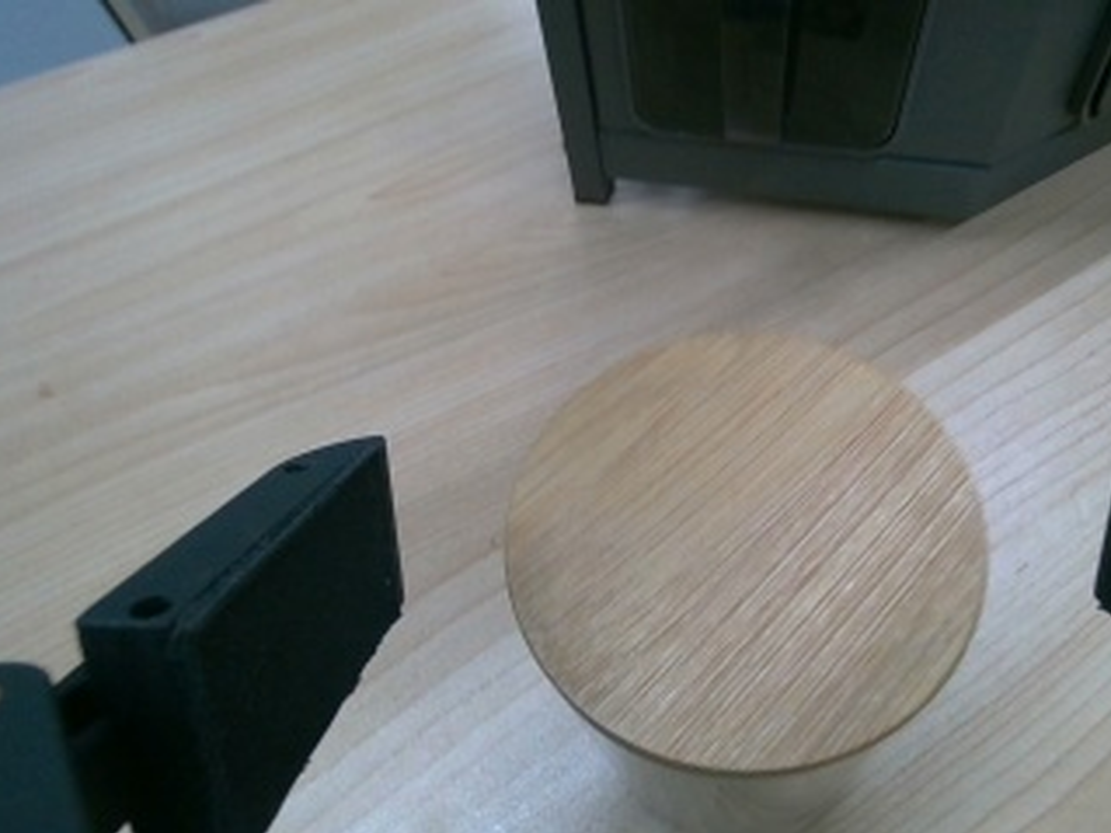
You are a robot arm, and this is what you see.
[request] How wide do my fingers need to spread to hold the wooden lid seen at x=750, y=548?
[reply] roughly 6.5 centimetres
